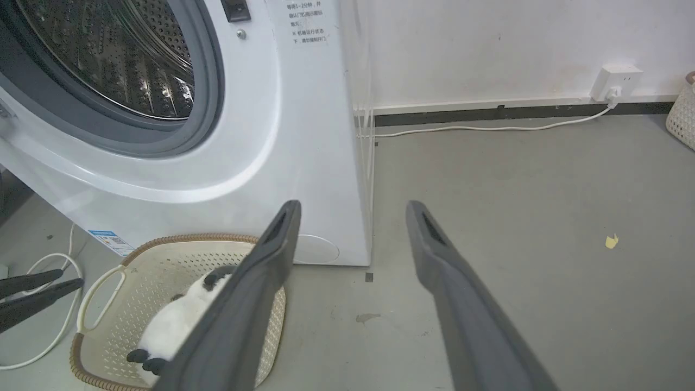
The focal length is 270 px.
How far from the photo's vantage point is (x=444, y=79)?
2.572 feet

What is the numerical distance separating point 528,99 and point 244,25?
84.2 cm

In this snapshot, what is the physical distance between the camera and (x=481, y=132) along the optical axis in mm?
859

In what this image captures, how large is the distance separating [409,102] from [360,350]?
0.720m

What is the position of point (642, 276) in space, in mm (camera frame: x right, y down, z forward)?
(602, 127, 523)

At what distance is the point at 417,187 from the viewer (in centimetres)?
74.5

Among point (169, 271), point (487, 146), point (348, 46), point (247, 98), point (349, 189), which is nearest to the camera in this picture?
point (348, 46)

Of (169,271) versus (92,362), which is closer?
(92,362)

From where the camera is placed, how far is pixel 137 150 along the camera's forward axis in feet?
1.348

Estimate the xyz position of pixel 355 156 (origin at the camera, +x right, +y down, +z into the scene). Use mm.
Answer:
(9, -79, 361)

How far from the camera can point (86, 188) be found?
0.454 m

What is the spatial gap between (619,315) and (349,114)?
0.618m

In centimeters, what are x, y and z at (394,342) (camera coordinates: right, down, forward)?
(8.7, 24.5, 50.8)

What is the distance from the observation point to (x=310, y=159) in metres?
0.366

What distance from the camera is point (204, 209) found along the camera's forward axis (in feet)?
1.495

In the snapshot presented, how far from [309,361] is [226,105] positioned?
1.504 ft

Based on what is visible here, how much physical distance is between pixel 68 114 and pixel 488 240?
32.40 inches

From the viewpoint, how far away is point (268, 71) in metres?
0.304

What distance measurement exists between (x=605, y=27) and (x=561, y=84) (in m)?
0.161

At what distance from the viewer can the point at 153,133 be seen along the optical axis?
416 mm

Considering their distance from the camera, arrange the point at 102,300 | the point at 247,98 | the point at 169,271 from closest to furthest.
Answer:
the point at 247,98 < the point at 169,271 < the point at 102,300

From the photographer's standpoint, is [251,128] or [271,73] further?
[251,128]
